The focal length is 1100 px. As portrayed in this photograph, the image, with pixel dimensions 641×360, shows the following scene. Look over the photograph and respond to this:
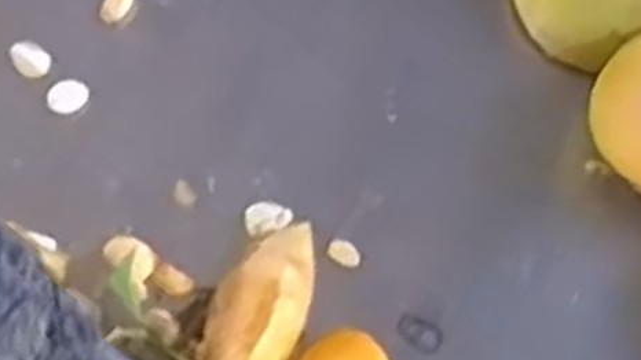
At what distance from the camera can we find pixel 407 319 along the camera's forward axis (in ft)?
1.085

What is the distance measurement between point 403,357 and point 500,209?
55mm

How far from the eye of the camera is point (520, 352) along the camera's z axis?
0.327m

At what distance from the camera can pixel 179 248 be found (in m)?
0.339

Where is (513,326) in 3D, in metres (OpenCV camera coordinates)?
(0.058, 0.044, 0.330)

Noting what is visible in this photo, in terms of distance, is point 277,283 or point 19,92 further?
point 19,92

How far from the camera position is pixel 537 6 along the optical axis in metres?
0.351

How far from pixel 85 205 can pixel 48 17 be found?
0.221 feet

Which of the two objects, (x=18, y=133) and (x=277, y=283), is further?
(x=18, y=133)

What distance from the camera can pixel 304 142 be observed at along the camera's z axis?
348 millimetres

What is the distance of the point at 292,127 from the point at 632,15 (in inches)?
4.40

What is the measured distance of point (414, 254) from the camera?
33.8 cm

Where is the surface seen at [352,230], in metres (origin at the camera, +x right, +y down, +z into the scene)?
(0.010, 0.015, 0.340)

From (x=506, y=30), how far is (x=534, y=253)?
75 mm

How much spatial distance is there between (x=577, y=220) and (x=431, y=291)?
0.051 meters

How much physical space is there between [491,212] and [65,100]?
0.140 m

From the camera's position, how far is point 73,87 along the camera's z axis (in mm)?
356

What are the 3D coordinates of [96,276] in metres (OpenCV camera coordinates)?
(-0.067, 0.029, 0.333)

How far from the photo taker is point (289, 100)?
0.351 meters

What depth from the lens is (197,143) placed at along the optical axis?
0.349 meters
